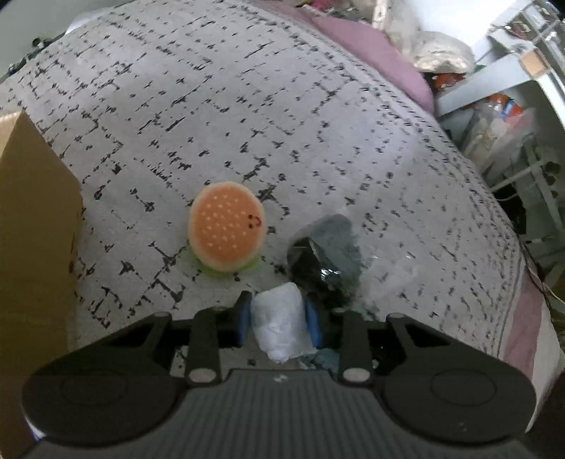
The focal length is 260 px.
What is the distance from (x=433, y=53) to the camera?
37.2 centimetres

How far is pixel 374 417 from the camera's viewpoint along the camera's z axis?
0.143ft

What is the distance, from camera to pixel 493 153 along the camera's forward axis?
0.519 metres

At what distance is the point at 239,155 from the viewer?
205 millimetres

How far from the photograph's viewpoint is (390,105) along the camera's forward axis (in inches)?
11.49

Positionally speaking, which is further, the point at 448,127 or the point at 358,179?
the point at 448,127

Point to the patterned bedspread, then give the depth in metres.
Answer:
(247, 117), 0.217 metres

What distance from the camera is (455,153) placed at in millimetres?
302

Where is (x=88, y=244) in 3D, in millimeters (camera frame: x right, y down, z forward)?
(-134, 6, 148)

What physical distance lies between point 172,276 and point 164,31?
284 mm

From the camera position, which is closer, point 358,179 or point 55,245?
point 55,245

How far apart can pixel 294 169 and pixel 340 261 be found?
0.092 m

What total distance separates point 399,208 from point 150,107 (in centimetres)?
25.0

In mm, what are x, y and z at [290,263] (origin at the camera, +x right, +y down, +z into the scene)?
(7, 18, 173)

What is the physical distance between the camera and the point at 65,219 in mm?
117

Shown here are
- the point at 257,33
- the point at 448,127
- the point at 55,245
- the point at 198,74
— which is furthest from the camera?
the point at 448,127

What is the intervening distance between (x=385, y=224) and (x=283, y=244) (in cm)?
10.0

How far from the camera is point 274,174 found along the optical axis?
208mm
